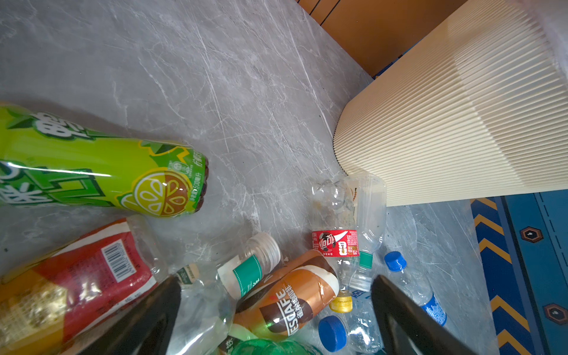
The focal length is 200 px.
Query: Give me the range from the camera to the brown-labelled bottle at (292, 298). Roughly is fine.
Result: ~8 inches
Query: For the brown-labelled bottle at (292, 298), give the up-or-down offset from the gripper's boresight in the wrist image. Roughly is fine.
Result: 4 inches down
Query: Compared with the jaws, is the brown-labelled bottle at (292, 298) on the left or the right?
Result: right
